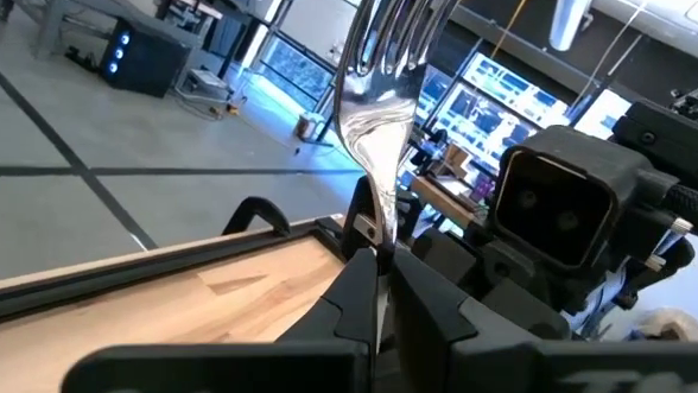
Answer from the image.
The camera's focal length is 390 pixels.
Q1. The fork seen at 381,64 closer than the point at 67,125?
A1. yes

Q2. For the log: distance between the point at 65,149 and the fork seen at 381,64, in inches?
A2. 99.9in

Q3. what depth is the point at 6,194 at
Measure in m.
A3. 1.587m

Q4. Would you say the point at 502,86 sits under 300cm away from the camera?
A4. no

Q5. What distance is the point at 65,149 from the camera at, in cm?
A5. 208.6cm

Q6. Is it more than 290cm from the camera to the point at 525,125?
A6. yes

